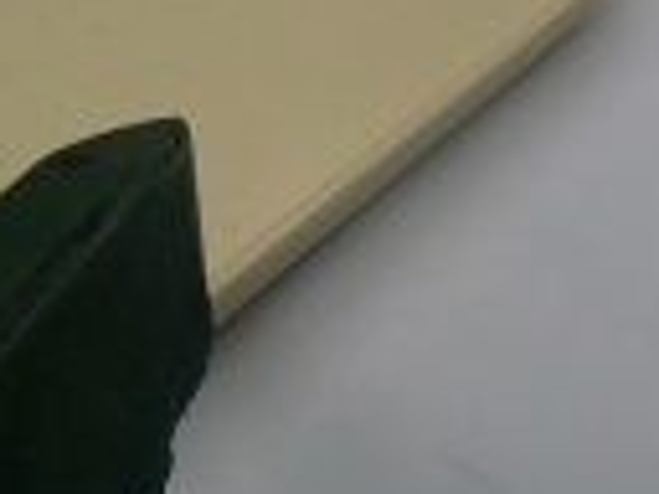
the spot at pixel (172,393) depth value - 9.1 cm
viewer distance to the spot at pixel (151,439) - 8.8 cm
more remote of the spot at pixel (383,270) and the spot at pixel (414,23) - the spot at pixel (414,23)
distance from the spot at pixel (151,439) to the spot at pixel (218,234) - 9.2 cm
nearest to cam (the spot at pixel (74,177)|the spot at pixel (218,234)) - the spot at pixel (74,177)
range to the spot at pixel (38,218) - 8.1 cm
